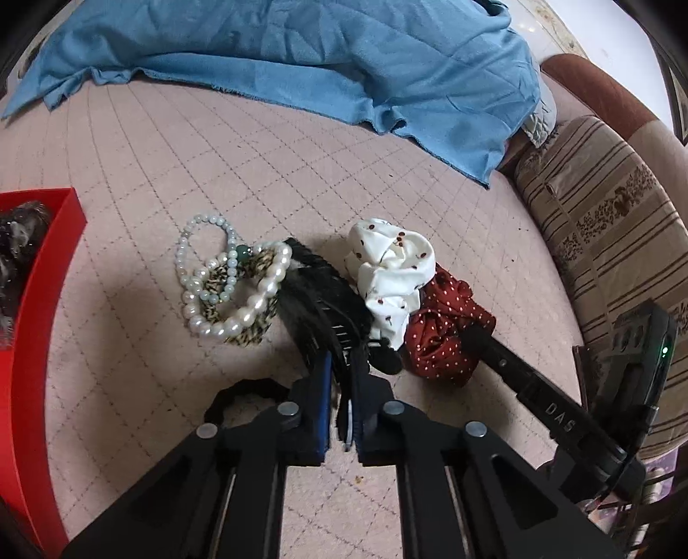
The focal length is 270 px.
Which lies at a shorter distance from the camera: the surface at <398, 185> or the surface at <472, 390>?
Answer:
The surface at <472, 390>.
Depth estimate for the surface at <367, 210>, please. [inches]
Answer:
9.4 inches.
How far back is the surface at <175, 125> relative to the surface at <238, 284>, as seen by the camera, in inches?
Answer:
1.6 inches.
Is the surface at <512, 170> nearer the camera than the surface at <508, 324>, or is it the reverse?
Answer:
The surface at <508, 324>.
